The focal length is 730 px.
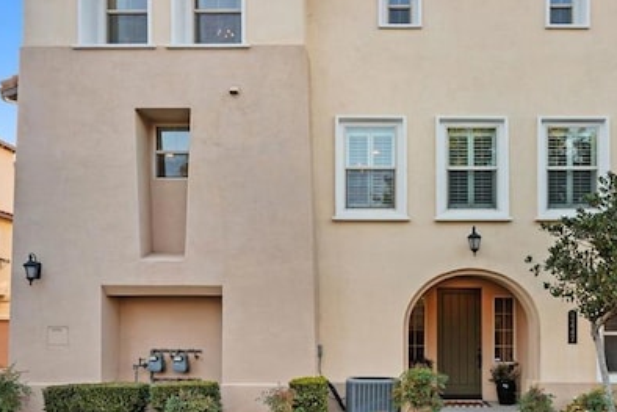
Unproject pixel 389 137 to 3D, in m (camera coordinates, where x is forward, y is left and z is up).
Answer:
(12.95, -1.44, 1.23)

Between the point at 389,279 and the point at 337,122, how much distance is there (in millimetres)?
2888

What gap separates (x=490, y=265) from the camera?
1263 cm

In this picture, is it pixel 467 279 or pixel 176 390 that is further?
pixel 467 279

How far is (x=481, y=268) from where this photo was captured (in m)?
12.6

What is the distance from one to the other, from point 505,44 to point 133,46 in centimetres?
649

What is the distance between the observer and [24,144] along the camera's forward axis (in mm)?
12975

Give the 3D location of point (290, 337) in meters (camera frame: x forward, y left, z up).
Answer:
(12.39, 0.28, -2.17)

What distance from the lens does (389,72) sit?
12.8 meters

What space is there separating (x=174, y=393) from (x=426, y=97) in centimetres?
639

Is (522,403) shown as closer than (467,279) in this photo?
Yes

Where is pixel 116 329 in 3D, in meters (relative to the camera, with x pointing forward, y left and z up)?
(13.34, 3.31, -2.14)

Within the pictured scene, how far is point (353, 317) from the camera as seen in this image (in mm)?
12846

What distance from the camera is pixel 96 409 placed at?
1166 centimetres

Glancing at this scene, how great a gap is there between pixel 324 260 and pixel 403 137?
2562mm

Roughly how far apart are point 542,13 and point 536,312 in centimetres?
530

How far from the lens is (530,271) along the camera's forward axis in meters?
12.5

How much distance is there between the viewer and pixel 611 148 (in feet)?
40.9

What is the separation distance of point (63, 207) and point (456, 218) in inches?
264

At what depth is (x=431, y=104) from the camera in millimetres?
12773

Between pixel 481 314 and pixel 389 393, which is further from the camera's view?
pixel 481 314
